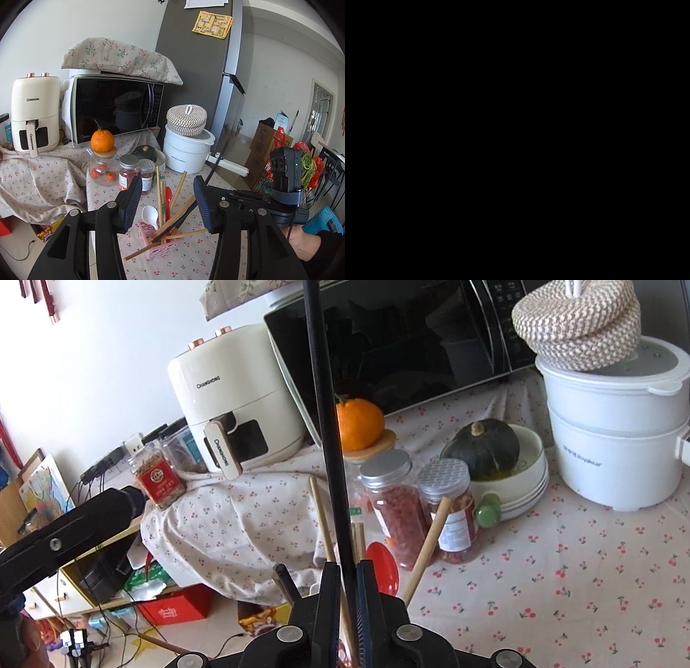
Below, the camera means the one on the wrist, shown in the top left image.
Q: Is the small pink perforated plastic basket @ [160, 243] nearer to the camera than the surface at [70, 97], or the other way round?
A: small pink perforated plastic basket @ [160, 243]
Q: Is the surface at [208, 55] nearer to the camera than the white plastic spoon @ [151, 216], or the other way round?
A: white plastic spoon @ [151, 216]
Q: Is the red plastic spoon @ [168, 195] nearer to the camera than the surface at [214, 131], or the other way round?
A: red plastic spoon @ [168, 195]
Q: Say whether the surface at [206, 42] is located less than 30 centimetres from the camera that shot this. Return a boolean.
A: False
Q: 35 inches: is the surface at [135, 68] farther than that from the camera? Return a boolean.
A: False
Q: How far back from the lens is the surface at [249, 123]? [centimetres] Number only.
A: 258.9
